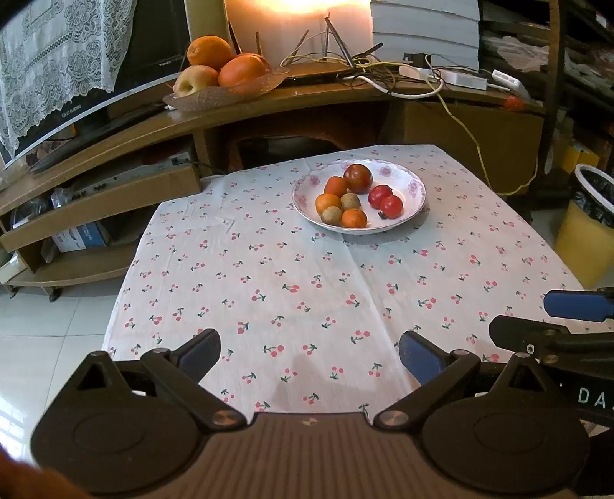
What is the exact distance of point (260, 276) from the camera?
0.32 metres

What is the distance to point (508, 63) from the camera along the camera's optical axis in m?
0.53

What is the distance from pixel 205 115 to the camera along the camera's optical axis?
412 mm

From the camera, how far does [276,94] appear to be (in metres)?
0.46

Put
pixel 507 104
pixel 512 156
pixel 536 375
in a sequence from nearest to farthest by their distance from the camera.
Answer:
pixel 536 375 < pixel 507 104 < pixel 512 156

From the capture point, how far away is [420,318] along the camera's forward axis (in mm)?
259

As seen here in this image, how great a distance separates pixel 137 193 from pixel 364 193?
41.3cm

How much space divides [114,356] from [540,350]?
359 millimetres

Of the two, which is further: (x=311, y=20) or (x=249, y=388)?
(x=311, y=20)

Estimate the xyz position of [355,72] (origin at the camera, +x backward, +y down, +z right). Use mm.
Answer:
(-527, -432, 103)

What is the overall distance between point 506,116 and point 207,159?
68.3cm

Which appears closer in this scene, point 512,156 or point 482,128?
point 482,128

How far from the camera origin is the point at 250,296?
30.2 centimetres

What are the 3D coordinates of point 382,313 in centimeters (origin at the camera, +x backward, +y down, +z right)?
(-26.9, 4.6, 7.1)

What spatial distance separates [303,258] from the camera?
1.109 feet

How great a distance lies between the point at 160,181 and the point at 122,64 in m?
0.39

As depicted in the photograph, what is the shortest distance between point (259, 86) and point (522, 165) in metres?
0.68

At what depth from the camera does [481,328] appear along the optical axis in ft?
0.78

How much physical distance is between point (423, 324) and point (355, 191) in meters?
0.23

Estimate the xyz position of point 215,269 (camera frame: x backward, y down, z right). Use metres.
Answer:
(-0.339, 0.004, -0.115)

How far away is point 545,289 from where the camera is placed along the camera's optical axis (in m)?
0.25

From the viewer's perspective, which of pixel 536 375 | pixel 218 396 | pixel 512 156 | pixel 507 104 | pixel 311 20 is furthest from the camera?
pixel 311 20

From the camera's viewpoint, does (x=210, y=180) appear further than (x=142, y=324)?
Yes
